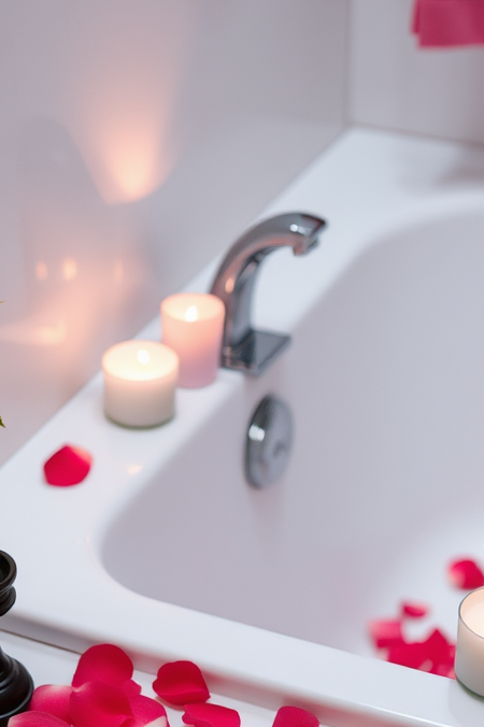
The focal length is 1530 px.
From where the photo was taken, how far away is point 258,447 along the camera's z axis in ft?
5.41

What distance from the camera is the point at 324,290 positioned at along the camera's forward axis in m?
1.79

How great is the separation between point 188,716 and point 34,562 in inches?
9.6

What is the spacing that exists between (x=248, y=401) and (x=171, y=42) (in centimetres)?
39

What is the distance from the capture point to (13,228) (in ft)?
4.60

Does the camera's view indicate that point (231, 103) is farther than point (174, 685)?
Yes

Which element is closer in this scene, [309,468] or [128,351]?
[128,351]

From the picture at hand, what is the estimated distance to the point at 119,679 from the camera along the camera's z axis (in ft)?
3.74

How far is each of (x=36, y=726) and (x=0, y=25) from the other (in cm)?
61

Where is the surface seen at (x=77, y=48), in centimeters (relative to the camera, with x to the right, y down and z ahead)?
(-15, -30, 145)

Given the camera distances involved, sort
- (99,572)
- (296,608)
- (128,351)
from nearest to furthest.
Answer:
(99,572), (128,351), (296,608)

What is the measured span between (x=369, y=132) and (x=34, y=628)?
1.13 meters

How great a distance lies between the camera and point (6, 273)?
1.41 metres

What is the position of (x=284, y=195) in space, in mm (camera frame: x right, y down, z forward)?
(54, -216, 1979)

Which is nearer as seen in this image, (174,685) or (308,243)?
(174,685)

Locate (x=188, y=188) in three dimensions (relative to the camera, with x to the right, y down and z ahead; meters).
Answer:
(-0.06, -0.20, 1.72)

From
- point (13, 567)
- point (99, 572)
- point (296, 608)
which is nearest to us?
point (13, 567)

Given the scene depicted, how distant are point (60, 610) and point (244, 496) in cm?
46

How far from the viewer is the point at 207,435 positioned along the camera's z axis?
5.09 feet

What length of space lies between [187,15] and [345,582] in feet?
2.35

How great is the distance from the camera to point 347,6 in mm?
2091

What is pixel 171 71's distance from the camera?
163cm

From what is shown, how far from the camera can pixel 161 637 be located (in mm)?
1194
